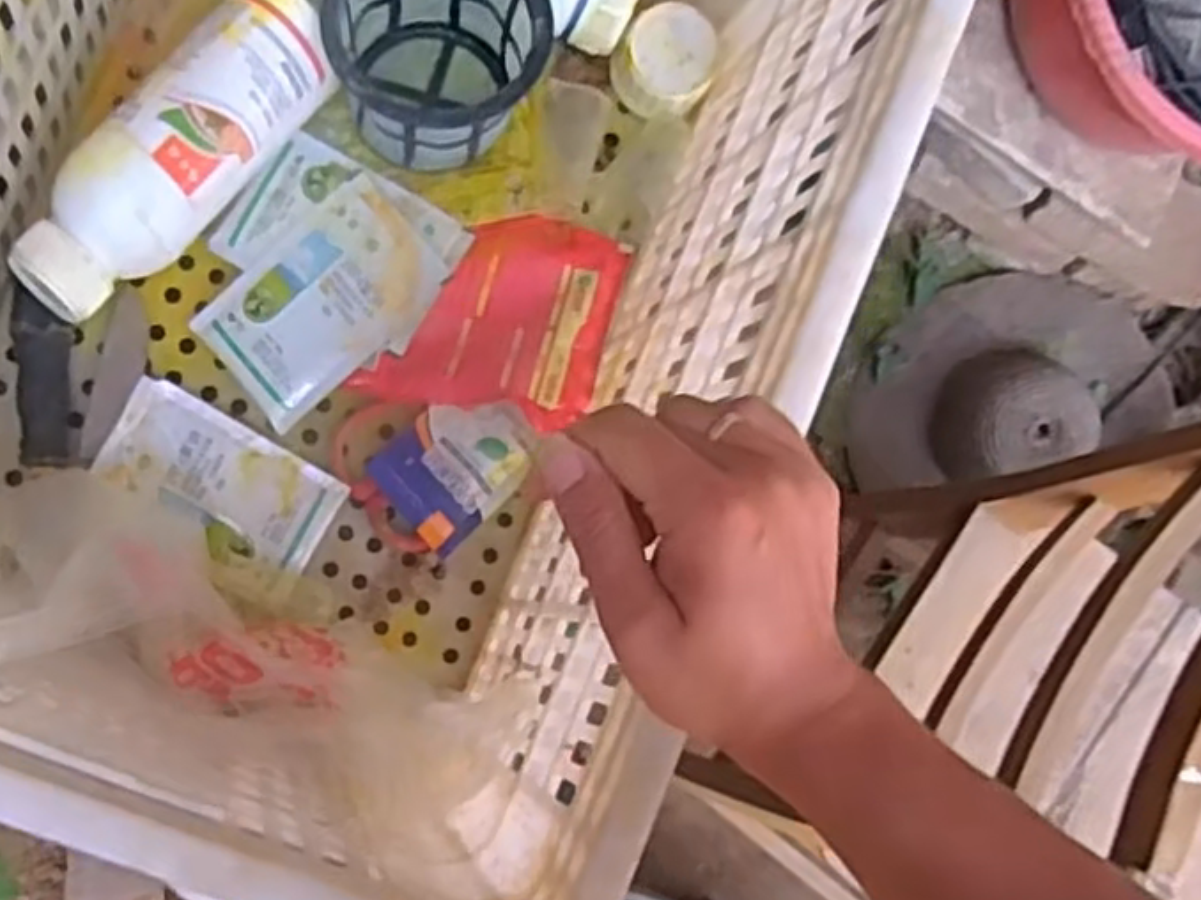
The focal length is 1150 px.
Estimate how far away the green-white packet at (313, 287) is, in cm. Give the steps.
Edge pixels: (242, 393), (445, 213)
Physical size: about 14.9 cm
Apparent size = sqrt((445 - 242)^2 + (393 - 213)^2) = 271 px
Depth = focal length * physical size / apparent size = 1150 * 14.9 / 271 = 63.2 cm
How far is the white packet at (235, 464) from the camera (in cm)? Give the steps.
Edge pixels: (117, 420), (324, 541)
Physical size: about 13.2 cm
Apparent size = sqrt((324 - 117)^2 + (541 - 420)^2) = 240 px
Depth = focal length * physical size / apparent size = 1150 * 13.2 / 240 = 63.2 cm
